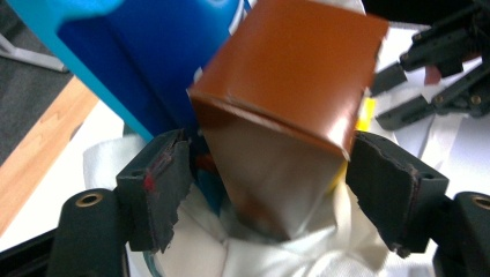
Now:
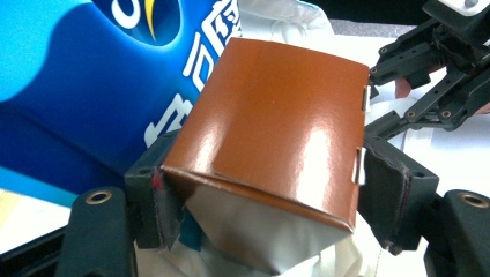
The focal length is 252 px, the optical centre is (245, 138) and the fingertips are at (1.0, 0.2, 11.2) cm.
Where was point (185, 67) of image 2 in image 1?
[230, 24]
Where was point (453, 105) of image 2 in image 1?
[484, 91]
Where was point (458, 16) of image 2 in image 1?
out of view
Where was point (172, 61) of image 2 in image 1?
[222, 16]
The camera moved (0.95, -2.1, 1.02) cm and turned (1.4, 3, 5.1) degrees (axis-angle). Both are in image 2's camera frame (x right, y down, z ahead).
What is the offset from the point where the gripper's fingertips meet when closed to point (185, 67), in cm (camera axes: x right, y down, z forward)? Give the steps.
Same point in image 1: (230, 24)
Lens distortion: small
Corrected for the turn = (230, 24) rotated by (-1.4, -3, -5.1) degrees = (207, 33)
Parallax in y = 33 - 67 = -34 px
Pixels from centre = 33 - 138 = -105 px
Depth = (focal length × move down - pixels from centre × move ahead) / parallax = (252 × (-2.1) - (-105) × 1.02) / (-34) = (-529.2 - (-107.1)) / (-34) = -422.1 / (-34) = 12.4 cm
Right of the camera = (x - centre x) × depth / focal length = (185 - 245) × 12.4 / 252 = -3.0 cm
Down from the camera = (y - centre y) × depth / focal length = (67 - 138) × 12.4 / 252 = -3.5 cm
From the fingertips = (right, down, depth) - fingertips = (-3.0, -3.5, 12.4) - (1.0, 0.2, 11.2) = (-4.0, -3.7, 1.2) cm
Would the fingertips close on that exact spot? no
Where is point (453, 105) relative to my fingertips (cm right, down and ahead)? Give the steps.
Same point in image 1: (484, 91)
Lens distortion: small
Corrected for the turn = (484, 91) rotated by (-1.4, -3, -5.1) degrees = (455, 80)
Parallax in y = 80 - 105 = -25 px
Pixels from centre = 80 - 138 = -58 px
Depth = (focal length × move down - pixels from centre × move ahead) / parallax = (252 × (-2.1) - (-58) × 1.02) / (-25) = (-529.2 - (-59.16)) / (-25) = -470.04 / (-25) = 18.8 cm
Right of the camera ≈ 15.8 cm
Down from the camera ≈ -2.5 cm
From the fingertips = (right, down, depth) - fingertips = (15.8, -2.5, 18.8) - (1.0, 0.2, 11.2) = (14.8, -2.7, 7.6) cm
Would the fingertips close on that exact spot? no
